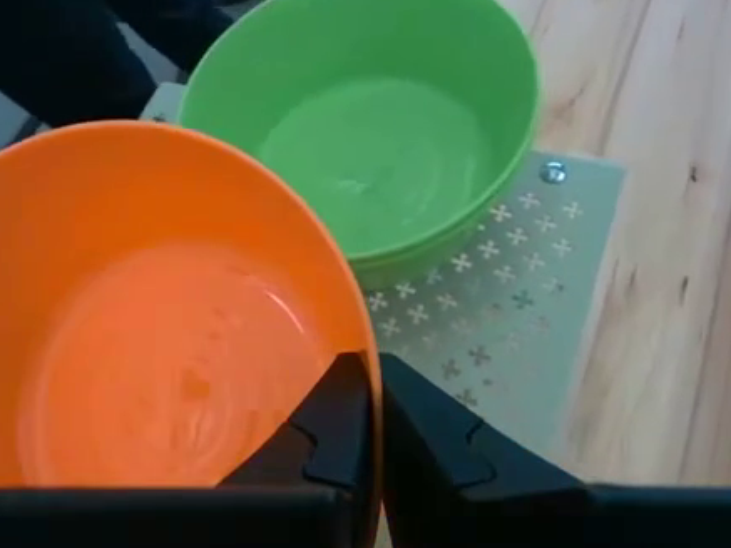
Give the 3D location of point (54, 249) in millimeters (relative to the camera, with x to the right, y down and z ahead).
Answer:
(-81, -6, 135)

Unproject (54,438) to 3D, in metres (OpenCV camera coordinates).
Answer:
(-0.083, 0.044, 0.136)

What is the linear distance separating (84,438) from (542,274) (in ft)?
0.509

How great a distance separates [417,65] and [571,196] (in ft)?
0.250

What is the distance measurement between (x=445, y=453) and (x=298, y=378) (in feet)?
0.233

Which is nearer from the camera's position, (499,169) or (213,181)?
(213,181)

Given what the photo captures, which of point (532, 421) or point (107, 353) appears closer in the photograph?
point (107, 353)

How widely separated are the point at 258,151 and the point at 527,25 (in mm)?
298

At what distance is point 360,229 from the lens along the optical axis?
7.93 inches

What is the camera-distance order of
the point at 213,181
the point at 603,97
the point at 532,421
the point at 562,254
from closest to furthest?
the point at 213,181 → the point at 532,421 → the point at 562,254 → the point at 603,97

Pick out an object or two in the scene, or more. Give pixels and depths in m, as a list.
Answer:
- plain orange mini bowl (82, 350): 0.140 m
- green bowl (365, 117): 0.221 m

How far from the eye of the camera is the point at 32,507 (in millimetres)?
33

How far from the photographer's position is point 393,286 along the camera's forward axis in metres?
0.202

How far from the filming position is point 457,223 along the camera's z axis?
0.527 feet

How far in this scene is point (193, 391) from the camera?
0.442ft

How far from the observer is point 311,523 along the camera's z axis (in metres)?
0.035

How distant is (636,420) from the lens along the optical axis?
0.297 meters

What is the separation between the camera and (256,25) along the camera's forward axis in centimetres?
20.2
